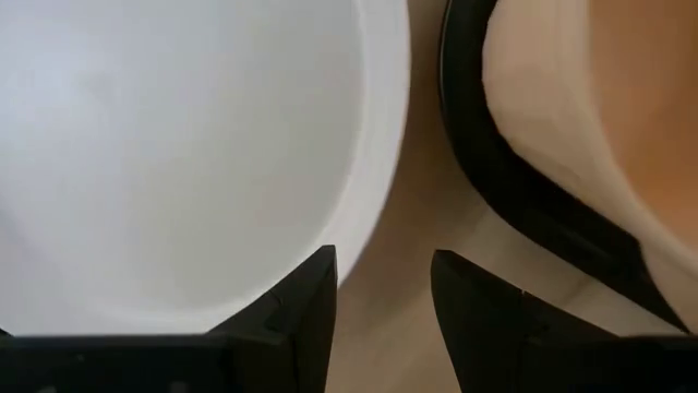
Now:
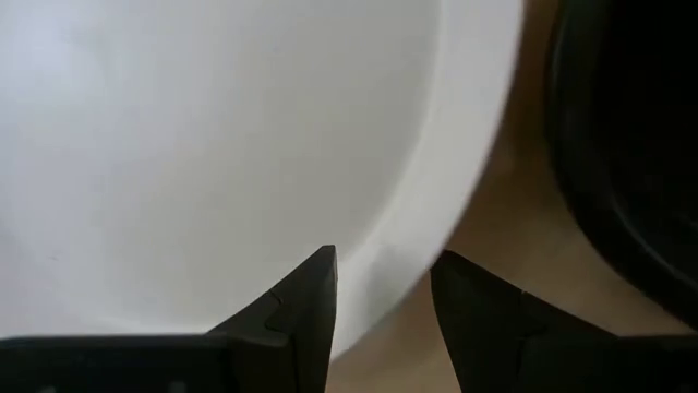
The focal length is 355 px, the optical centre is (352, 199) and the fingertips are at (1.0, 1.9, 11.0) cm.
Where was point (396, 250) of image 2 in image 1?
[351, 230]
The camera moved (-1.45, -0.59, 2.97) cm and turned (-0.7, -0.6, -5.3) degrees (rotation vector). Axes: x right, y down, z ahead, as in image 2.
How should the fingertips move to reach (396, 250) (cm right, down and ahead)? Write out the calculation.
Same point in image 1: (351, 230)
Lens distortion: small
Corrected for the turn = (351, 230) rotated by (0.7, 0.6, 5.3) degrees = (352, 226)
Shift in x = 352 − 396 = -44 px
Pixels from centre = 352 − 352 = 0 px
Depth = (focal length × move right − pixels from centre × move ahead) ÷ shift = (355 × (-1.45) − 0 × 2.97) ÷ (-44) = (-514.75 − 0) ÷ (-44) = -514.75 ÷ (-44) = 11.7 cm
Right of the camera = (x − centre x) × depth ÷ focal length = (396 − 352) × 11.7 ÷ 355 = 1.5 cm
Down from the camera = (y − centre y) × depth ÷ focal length = (250 − 199) × 11.7 ÷ 355 = 1.7 cm
Offset = (right, down, depth) − fingertips = (1.5, 1.7, 11.7) − (1.0, 1.9, 11.0) = (0.5, -0.2, 0.7) cm
Between the fingers? maybe
